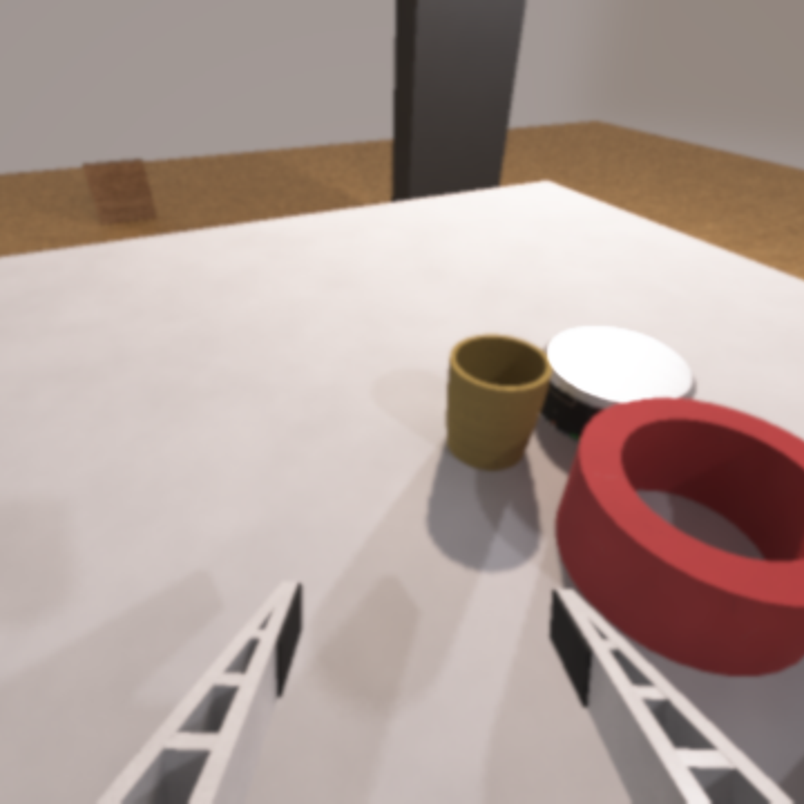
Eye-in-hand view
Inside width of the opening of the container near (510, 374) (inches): 1.8
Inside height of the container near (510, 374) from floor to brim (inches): 2.1
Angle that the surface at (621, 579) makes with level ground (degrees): 90
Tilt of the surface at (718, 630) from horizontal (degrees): 90
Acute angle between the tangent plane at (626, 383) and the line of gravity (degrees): 90
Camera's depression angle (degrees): 38
